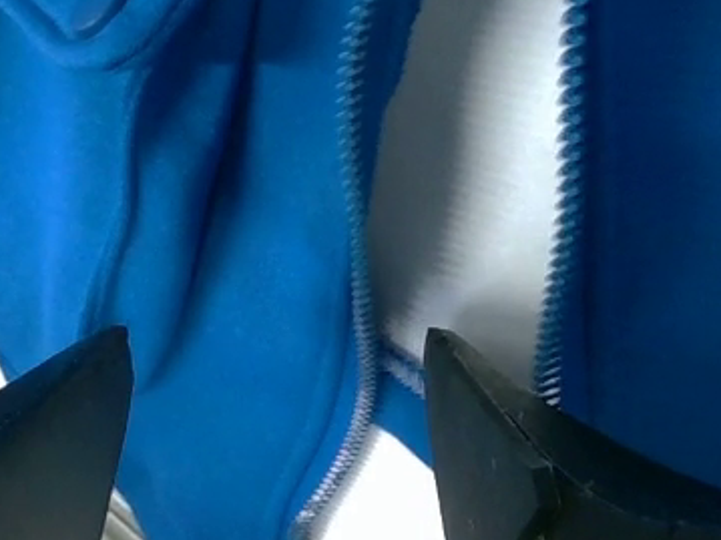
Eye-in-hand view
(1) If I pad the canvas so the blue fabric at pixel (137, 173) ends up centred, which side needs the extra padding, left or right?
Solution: left
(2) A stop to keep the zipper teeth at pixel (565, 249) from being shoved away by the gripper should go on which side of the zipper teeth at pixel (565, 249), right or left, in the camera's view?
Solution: right
